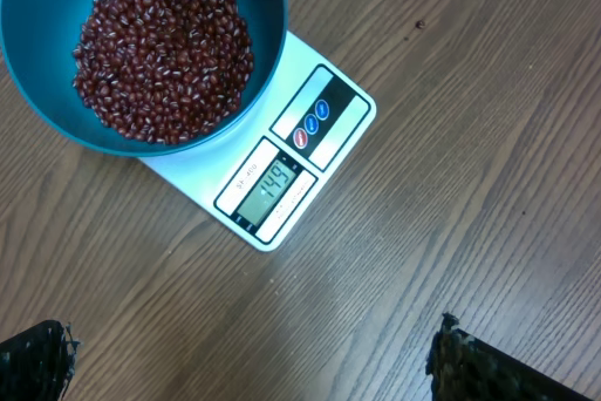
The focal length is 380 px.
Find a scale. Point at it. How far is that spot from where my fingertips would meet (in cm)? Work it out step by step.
Where the fingertips would meet: pixel (251, 343), depth: about 9.5 cm
Scale: pixel (254, 176), depth: about 29.9 cm
Ahead = object depth - fingertip depth = 29.9 - 9.5 = 20.4 cm
Right of the fingertips: about 0.1 cm
Down from the fingertips: about -5.9 cm
Distance = sqrt(ahead^2 + right^2 + down^2) = sqrt(20.4^2 + 0.1^2 + (-5.9)^2) = 21.2 cm
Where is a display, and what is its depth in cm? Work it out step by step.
Position in the image: (278, 178)
Edge pixels: (246, 220), (286, 166)
Span in pixels = sqrt((286 - 246)^2 + (220 - 166)^2) = 67 px
Real span: about 5.3 cm
Distance from the camera = focal length * real span / span in pixels = 380 * 5.3 / 67 = 30.1 cm
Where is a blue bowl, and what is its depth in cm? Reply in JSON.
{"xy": [40, 20], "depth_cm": 24.5}
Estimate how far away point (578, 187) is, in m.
0.321
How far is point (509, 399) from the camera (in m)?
0.070
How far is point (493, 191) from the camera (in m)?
0.320
